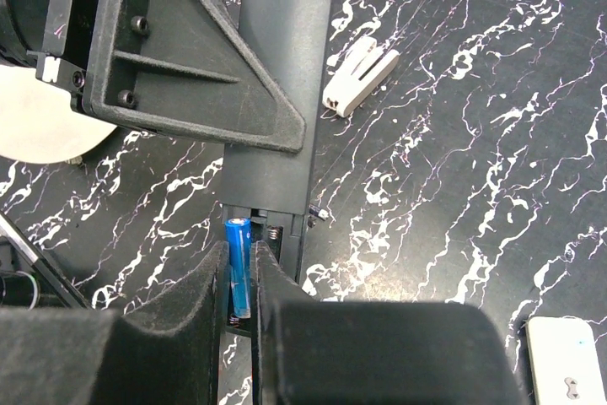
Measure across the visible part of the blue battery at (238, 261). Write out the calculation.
Physical size ≈ 3.9 cm
Opposite edges: (238, 218), (238, 316)
Size in the image = 316 − 218 = 98 px
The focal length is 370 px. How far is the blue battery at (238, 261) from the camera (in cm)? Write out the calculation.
Depth = focal length × physical size ÷ size in the image = 370 × 3.9 ÷ 98 = 14.7 cm
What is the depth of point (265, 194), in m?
0.147
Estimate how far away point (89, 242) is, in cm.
48.9
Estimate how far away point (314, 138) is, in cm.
14.6
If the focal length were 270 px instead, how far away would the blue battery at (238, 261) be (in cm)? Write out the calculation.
Depth = focal length × physical size ÷ size in the image = 270 × 3.9 ÷ 98 = 10.7 cm
